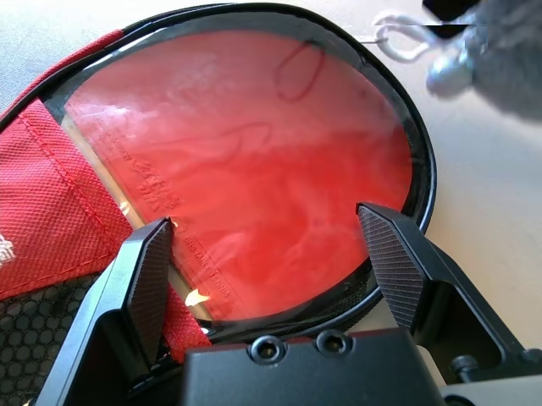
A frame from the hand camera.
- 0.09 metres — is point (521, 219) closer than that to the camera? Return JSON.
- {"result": false}
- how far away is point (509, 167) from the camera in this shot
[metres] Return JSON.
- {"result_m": 0.165}
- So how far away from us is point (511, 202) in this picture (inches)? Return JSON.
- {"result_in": 6.2}
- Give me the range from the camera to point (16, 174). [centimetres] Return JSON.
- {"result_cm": 11.7}
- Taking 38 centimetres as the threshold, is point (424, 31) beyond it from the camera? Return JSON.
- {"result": false}
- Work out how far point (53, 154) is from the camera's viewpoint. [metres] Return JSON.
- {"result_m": 0.116}
